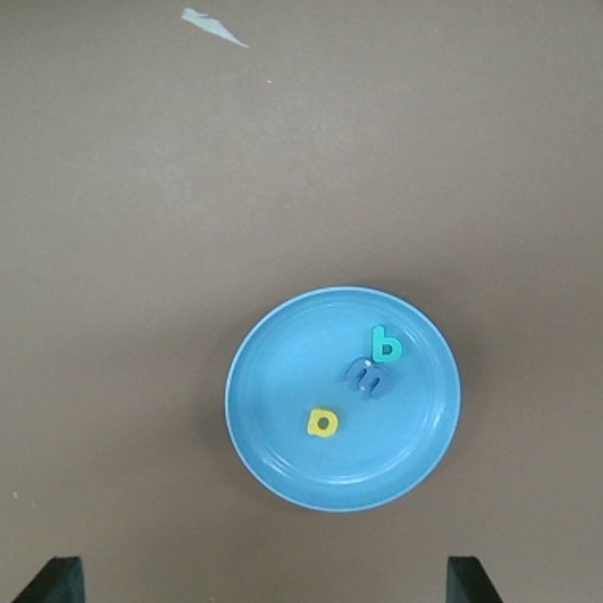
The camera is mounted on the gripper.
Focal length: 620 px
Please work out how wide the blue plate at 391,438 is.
19.6 centimetres

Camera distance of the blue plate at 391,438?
54.0 centimetres

